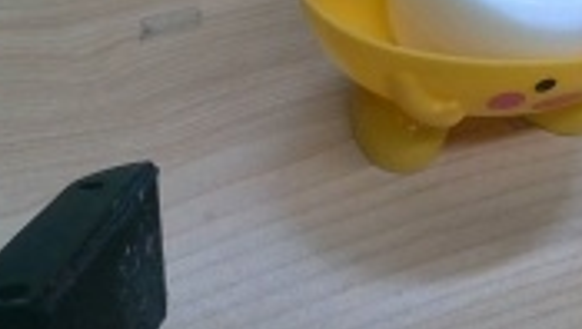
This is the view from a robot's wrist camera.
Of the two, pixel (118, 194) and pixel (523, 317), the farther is pixel (523, 317).
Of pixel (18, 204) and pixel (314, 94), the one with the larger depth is pixel (314, 94).
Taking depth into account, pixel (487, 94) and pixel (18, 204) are 13.0 centimetres apart.
